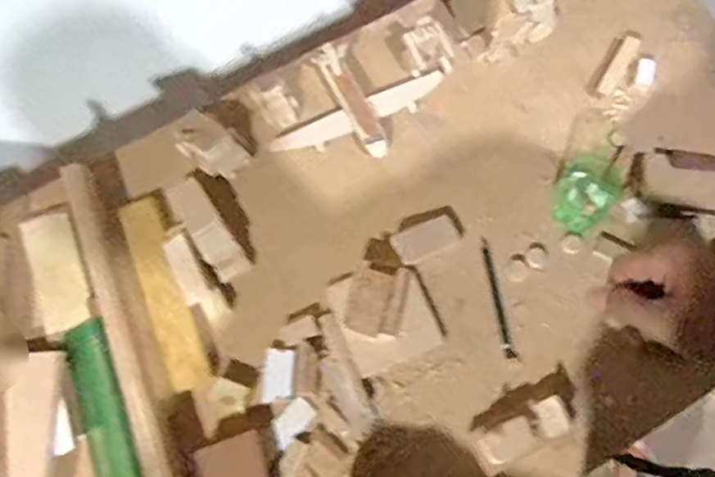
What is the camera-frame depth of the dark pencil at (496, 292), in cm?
60.5
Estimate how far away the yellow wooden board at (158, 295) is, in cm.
60.7
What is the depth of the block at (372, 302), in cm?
58.8
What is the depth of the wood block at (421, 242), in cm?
61.5
